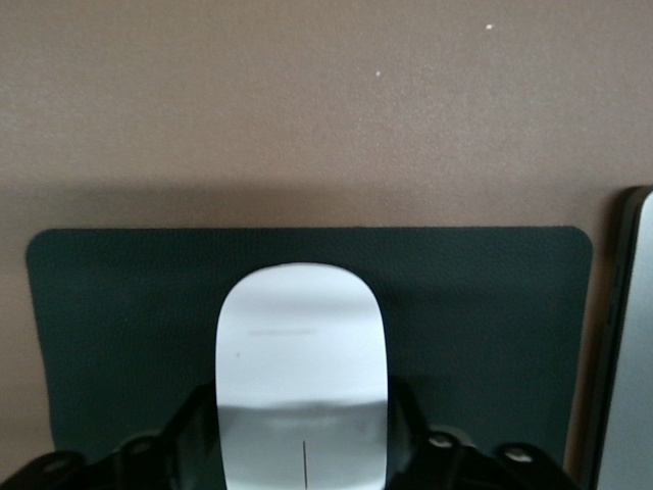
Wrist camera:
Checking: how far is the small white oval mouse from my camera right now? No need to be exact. 13 centimeters
